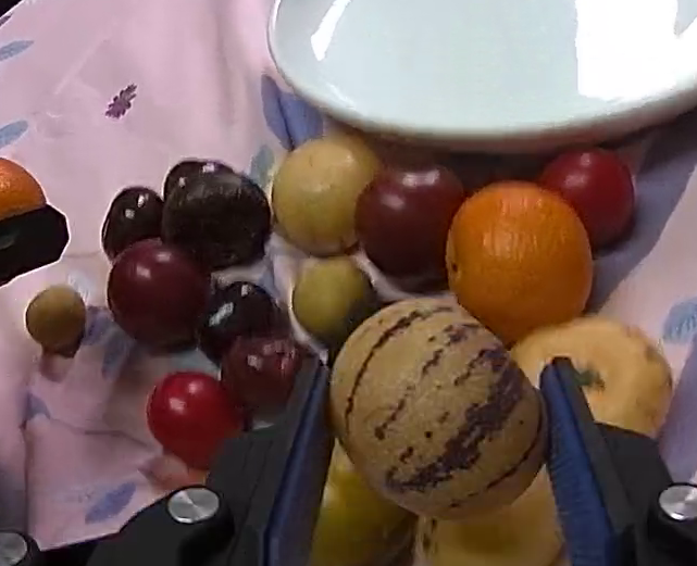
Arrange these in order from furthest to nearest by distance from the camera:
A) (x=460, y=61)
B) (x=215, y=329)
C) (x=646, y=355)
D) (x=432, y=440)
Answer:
1. (x=460, y=61)
2. (x=215, y=329)
3. (x=646, y=355)
4. (x=432, y=440)

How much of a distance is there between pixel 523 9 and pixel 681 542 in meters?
0.280

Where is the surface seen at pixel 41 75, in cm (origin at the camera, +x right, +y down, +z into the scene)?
(-23.7, -14.8, 45.2)

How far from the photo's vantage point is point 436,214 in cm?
20.9

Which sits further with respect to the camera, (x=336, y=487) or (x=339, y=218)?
(x=339, y=218)

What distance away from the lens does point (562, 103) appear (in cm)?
24.7

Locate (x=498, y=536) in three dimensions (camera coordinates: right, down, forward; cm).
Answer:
(3.3, 5.9, 14.4)

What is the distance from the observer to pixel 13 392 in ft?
0.862

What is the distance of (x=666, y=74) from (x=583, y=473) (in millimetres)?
210

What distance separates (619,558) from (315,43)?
29.1 centimetres

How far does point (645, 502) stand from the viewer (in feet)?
0.245

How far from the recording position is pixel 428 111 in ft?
0.886

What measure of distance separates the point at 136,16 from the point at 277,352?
1.163 feet

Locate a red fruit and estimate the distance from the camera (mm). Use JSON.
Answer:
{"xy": [194, 416], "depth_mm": 205}

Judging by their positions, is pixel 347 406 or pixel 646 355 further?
pixel 646 355

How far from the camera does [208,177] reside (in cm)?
25.2

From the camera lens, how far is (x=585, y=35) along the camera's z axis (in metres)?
0.267

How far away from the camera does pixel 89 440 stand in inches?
9.23
